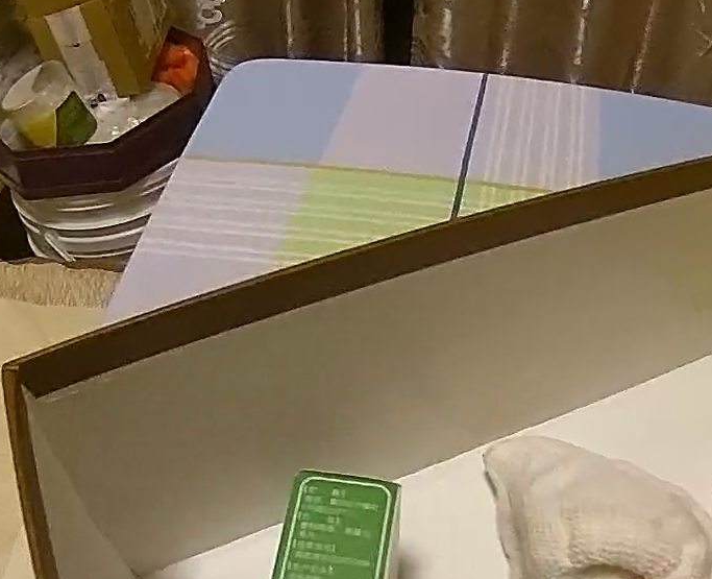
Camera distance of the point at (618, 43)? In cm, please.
That's 134.7 cm.
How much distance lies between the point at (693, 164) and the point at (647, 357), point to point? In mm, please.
About 99 mm apart.
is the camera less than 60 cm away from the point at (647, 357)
Yes
